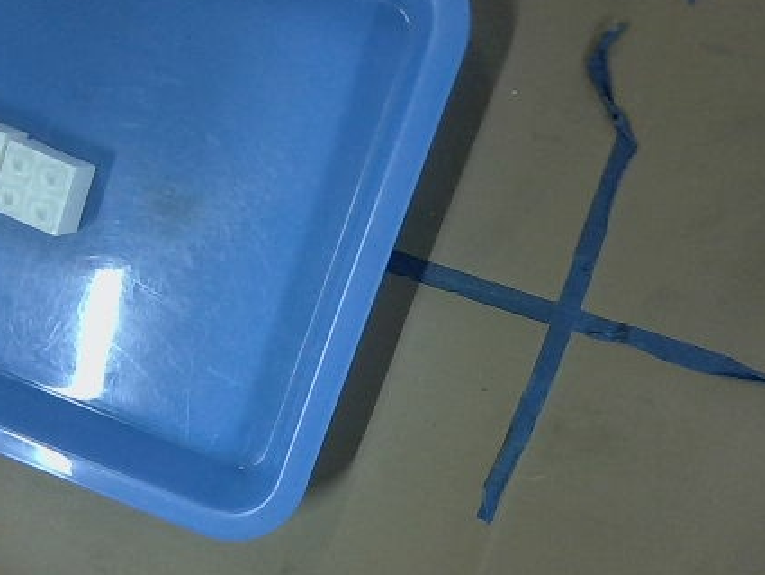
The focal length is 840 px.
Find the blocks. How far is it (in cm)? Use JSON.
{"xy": [11, 172], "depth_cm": 36.1}
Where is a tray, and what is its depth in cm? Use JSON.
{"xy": [272, 262], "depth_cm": 37.4}
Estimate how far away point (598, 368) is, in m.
0.36
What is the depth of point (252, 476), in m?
0.39
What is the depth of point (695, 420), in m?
0.36
